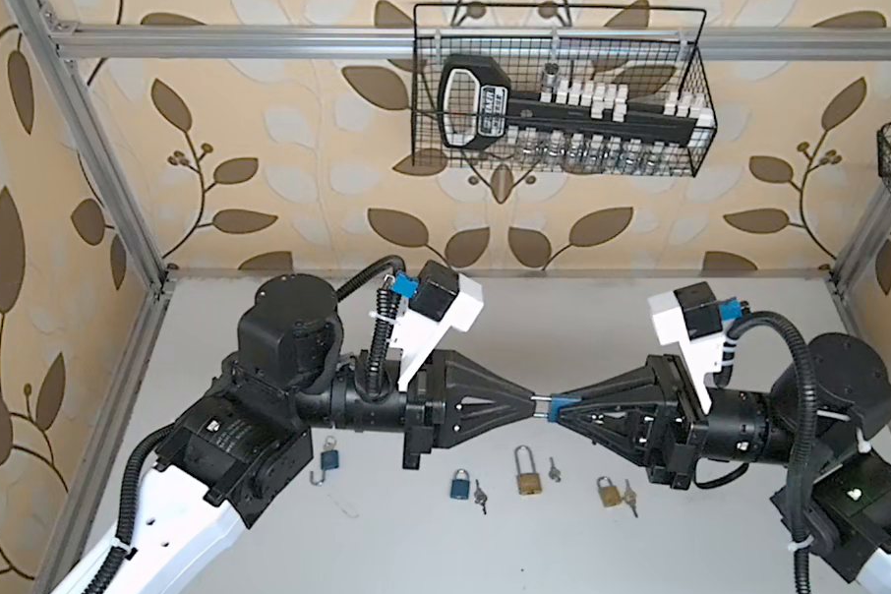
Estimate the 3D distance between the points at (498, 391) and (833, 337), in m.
0.241
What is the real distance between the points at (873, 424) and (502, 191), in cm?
75.8
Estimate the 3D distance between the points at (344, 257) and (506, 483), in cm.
50.3
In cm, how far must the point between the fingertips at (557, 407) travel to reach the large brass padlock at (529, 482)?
42.2
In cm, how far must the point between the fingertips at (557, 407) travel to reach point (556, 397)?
0.9
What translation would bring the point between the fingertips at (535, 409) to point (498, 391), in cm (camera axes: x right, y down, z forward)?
-3.1, -1.5, -1.8
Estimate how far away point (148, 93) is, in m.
1.017
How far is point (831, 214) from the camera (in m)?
1.169
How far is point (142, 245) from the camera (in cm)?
120.9
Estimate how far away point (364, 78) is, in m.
0.991
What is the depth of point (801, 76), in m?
0.987
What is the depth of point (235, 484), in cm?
46.9
